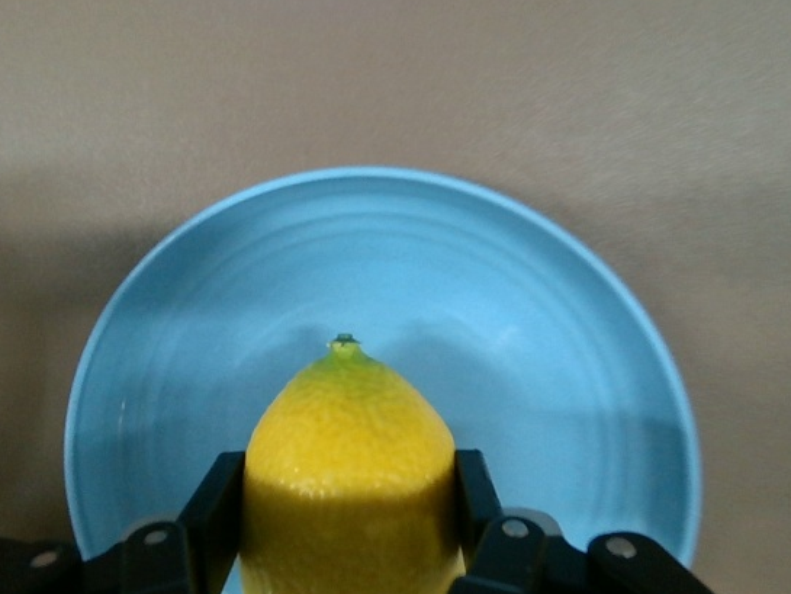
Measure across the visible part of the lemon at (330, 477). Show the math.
True size ≈ 5.3 cm
Edge pixels: (244, 477), (453, 477)
Size in the image = 453 − 244 = 209 px
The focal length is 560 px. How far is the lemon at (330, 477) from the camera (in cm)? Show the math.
Distance from the camera = focal length × true size ÷ size in the image = 560 × 5.3 ÷ 209 = 14.2 cm
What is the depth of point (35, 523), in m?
0.216
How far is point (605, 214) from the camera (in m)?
0.181
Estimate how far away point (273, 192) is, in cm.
17.2
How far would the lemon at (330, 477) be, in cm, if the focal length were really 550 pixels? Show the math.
Distance from the camera = focal length × true size ÷ size in the image = 550 × 5.3 ÷ 209 = 13.9 cm
